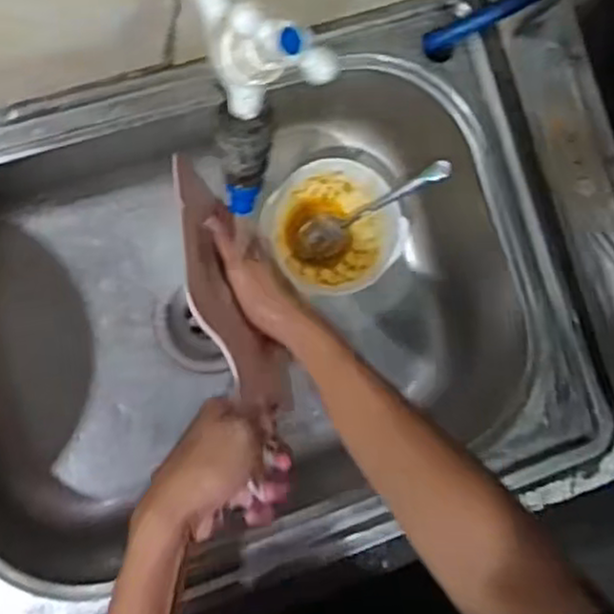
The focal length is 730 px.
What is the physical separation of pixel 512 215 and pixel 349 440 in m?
0.28

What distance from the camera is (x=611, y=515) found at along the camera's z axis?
1.56 meters

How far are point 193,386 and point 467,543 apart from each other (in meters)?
0.38

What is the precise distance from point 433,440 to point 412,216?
34.9 centimetres

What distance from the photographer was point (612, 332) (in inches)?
25.97

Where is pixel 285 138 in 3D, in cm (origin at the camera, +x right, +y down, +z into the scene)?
(-2.3, -17.9, 77.5)

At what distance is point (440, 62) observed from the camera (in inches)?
26.46

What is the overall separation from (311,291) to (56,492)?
12.52 inches

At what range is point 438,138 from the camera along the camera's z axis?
724mm

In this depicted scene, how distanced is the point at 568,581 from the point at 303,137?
509 millimetres

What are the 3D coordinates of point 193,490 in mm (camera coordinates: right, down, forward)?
(-68, 109, 434)

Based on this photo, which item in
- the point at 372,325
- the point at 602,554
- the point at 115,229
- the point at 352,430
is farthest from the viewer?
the point at 602,554

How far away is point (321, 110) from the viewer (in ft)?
2.45

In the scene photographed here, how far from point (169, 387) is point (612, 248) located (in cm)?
42.3

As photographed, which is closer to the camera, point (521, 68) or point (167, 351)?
point (521, 68)

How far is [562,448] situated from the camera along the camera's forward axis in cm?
68.7

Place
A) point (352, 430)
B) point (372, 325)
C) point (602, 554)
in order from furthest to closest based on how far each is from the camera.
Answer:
1. point (602, 554)
2. point (372, 325)
3. point (352, 430)

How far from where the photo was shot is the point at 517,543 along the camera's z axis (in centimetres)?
42.3

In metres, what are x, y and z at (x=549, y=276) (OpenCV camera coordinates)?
(0.213, -0.027, 0.679)

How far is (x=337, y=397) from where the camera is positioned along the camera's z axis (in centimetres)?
52.5

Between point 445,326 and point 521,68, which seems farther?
point 445,326

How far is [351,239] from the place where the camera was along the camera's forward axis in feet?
2.57

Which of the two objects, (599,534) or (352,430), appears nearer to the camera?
(352,430)
